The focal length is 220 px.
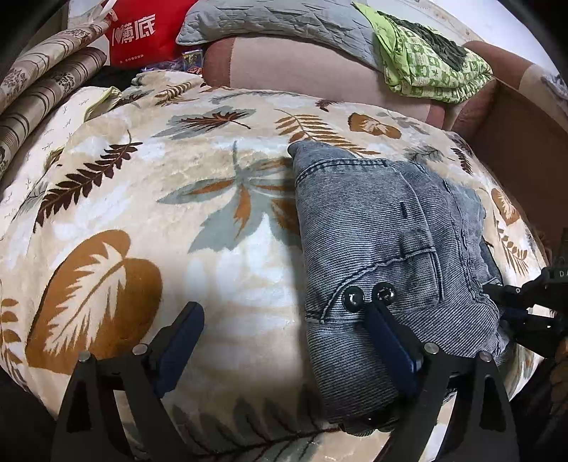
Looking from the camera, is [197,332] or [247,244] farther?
[247,244]

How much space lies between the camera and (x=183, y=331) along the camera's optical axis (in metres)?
0.086

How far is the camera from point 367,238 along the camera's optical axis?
4.98 inches

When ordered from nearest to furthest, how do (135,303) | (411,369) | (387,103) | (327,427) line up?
(411,369) → (327,427) → (135,303) → (387,103)

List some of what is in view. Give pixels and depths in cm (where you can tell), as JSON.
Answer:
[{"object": "grey quilted pillow", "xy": [277, 21]}, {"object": "green patterned cloth", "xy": [432, 67]}, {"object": "leaf-print blanket", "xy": [141, 213], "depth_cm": 16.0}, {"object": "pink bolster", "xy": [302, 74], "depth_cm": 46.2}, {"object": "brown panel", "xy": [514, 141]}, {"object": "red bag", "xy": [138, 36]}]

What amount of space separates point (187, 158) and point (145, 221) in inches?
3.81

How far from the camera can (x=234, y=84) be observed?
479 mm

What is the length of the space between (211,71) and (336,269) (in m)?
0.654

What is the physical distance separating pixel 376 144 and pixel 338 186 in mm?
237

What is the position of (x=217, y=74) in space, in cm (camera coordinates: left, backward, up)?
(18.7, -45.9, 48.2)

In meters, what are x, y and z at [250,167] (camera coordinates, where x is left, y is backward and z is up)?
(0.034, -0.216, 0.080)

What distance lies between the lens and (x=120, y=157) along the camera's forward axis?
0.209 metres

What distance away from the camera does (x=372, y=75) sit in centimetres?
44.4

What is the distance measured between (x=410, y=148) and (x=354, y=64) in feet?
1.102

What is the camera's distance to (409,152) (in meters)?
0.320

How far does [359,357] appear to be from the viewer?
3.79 inches

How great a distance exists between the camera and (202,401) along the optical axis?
0.090 m

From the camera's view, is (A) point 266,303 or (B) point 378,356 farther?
(A) point 266,303
